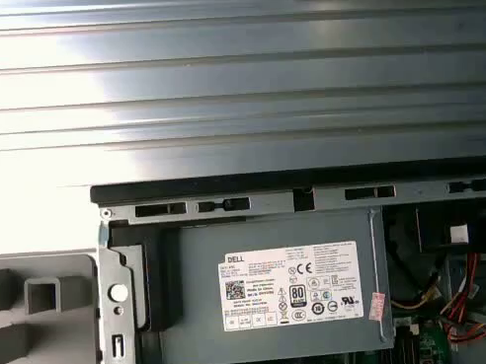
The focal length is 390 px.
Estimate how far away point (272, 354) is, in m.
0.213
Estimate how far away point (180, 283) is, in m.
0.213
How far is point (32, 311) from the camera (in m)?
0.326
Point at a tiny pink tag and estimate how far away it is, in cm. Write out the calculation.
Pixel: (377, 307)
Edge pixels: (375, 321), (379, 293)
Apparent span = √((379 - 375)² + (321 - 293)²) = 28 px
Actual span ≈ 1.5 cm
Distance = focal length × actual span / apparent span = 390 × 1.5 / 28 = 20.9 cm
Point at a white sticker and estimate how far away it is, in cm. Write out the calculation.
Pixel: (307, 283)
Edge pixels: (221, 293), (358, 279)
Apparent span = √((358 - 221)² + (293 - 279)²) = 138 px
Actual span ≈ 7.6 cm
Distance = focal length × actual span / apparent span = 390 × 7.6 / 138 = 21.5 cm
